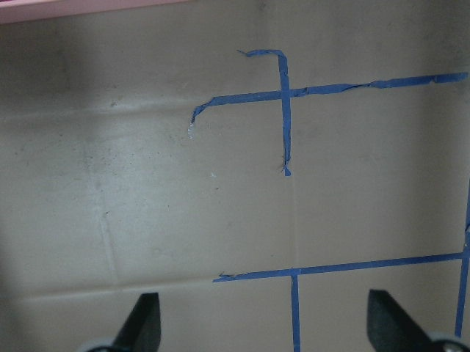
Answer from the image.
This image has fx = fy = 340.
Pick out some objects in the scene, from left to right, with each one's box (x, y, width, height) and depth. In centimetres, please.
- blue tape strip: [191, 73, 278, 51], 40.7 cm
- blue tape strip: [239, 50, 53, 126], 39.7 cm
- blue tape strip: [291, 276, 10, 76], 47.9 cm

